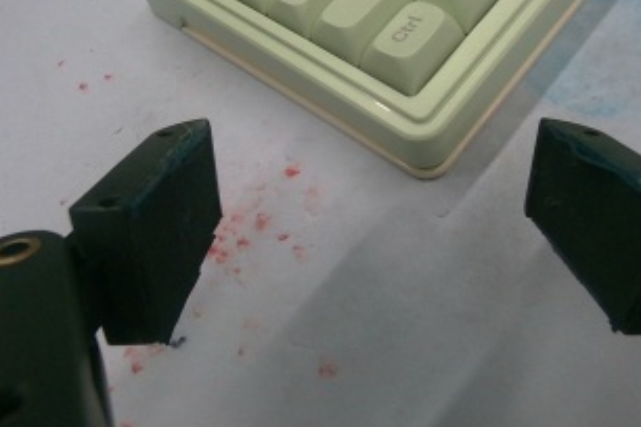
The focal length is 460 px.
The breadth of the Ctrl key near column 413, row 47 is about 0.02 m.
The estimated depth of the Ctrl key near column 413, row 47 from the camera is 0.11 m.
